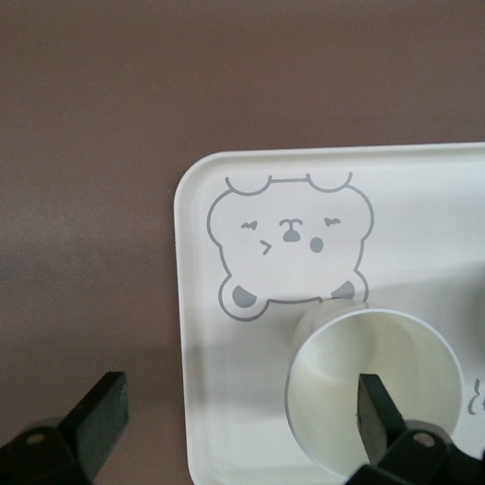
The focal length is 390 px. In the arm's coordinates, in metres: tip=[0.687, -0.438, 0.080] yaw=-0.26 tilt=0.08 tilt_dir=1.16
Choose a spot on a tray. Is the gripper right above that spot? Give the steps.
Tray: at (435, 232)
Spot straight below the gripper: (249, 344)
Offset right in the picture: about 0.117 m
Offset up in the picture: about 0.068 m
Picture right, in the arm's axes = (cos(yaw), sin(yaw)) = (cos(-0.26), sin(-0.26)) = (0.966, -0.257)
Picture up, in the arm's axes = (-sin(yaw), cos(yaw)) = (0.257, 0.966)
Move = offset right * picture right + offset up * picture up = 0.117 * (0.966, -0.257) + 0.068 * (0.257, 0.966) = (0.130, 0.036) m
Goal = tip + move = (0.687, -0.438) + (0.130, 0.036) = (0.817, -0.402) m
Length of the move = sqrt(0.130^2 + 0.036^2) = 0.135 m
Lined up (within 0.02 m)? 0.135 >= 0.02, so no
